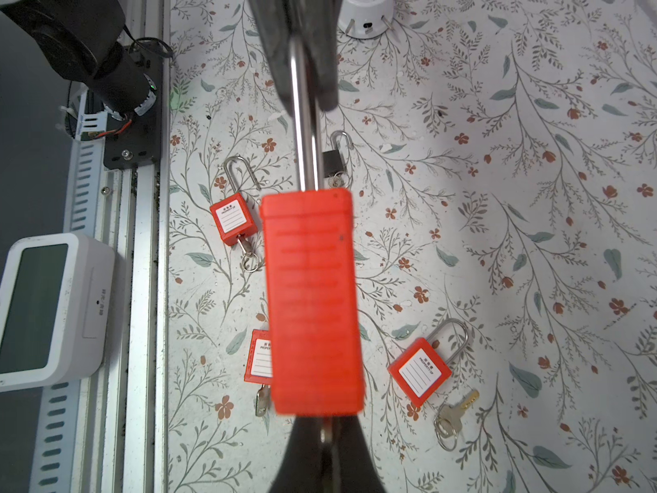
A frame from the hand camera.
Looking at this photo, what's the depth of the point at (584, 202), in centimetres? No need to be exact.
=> 32 cm.
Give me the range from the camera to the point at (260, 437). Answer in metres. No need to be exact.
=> 0.27 m.
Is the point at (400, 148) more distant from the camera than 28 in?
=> Nope.
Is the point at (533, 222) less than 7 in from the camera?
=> Nope.
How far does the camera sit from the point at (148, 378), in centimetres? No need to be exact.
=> 29 cm.
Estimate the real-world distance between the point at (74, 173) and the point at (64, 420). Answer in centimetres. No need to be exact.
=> 27 cm.
